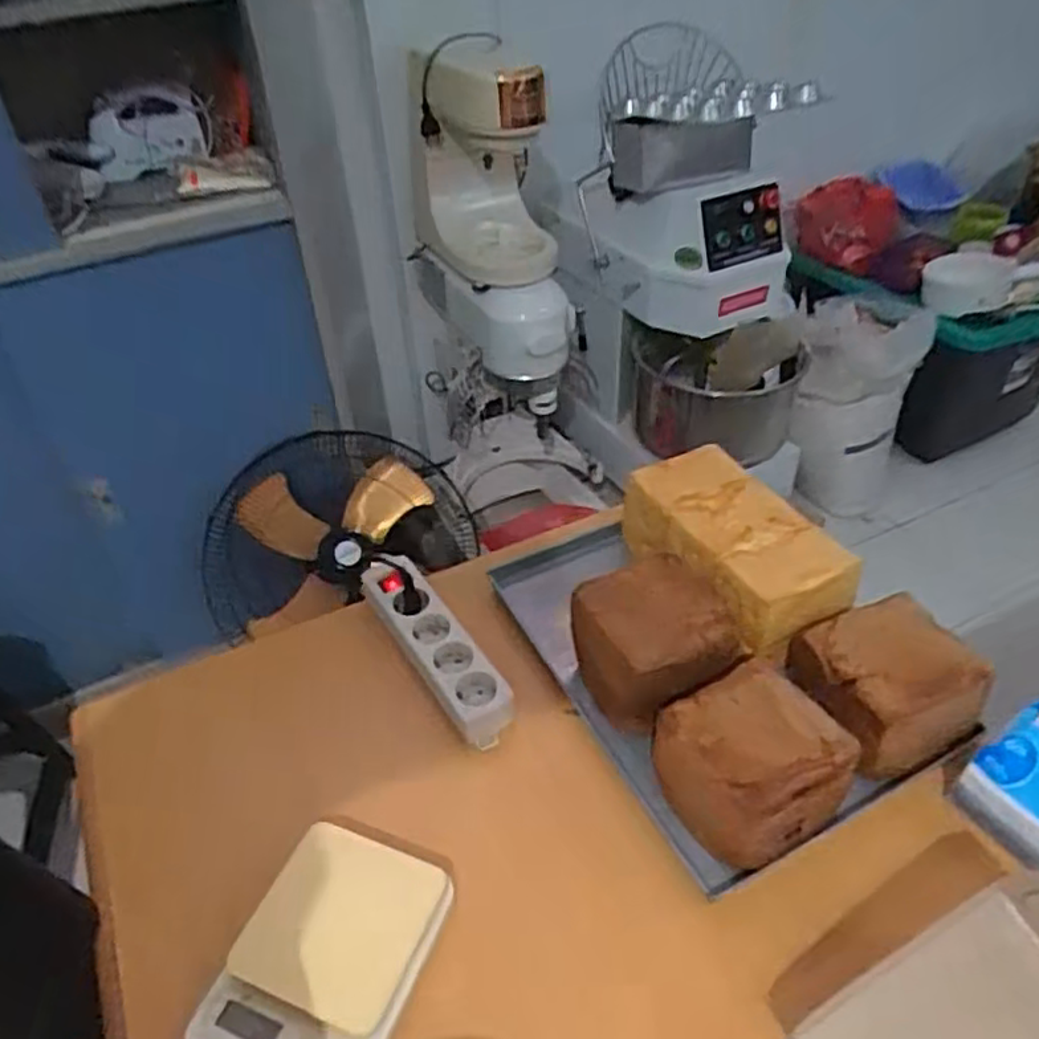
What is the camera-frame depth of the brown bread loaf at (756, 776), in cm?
67.1
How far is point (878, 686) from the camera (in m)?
0.674
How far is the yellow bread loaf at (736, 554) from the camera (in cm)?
85.1
